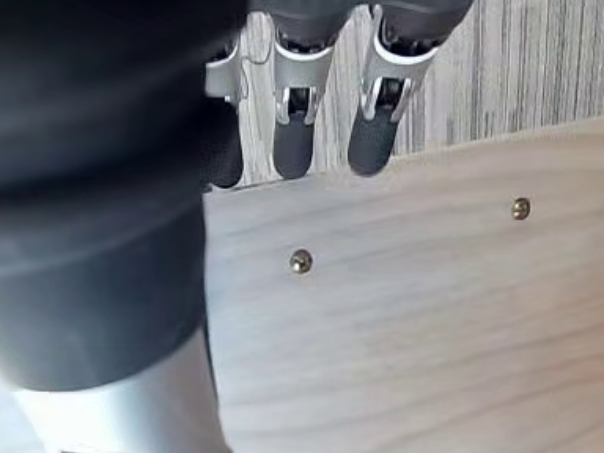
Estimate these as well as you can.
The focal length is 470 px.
Which would the camera see as farther away: pixel column 371, row 326 or pixel column 428, row 32? pixel column 371, row 326
If I'm looking through this camera, how far away is pixel column 570, row 343? [centimeters] Number only. 27.2
Is it pixel column 480, row 291 or pixel column 38, row 397 that's closer to the camera? pixel column 38, row 397
what depth is pixel column 109, row 434 at
[centimeters] Number only. 6.0
I'm wondering how far pixel column 570, row 343 is from pixel column 38, row 397. [centimeters] Number only. 28.0
Compute the depth of pixel column 176, row 360 in camera coordinates. [centimeters] Number only. 6.1
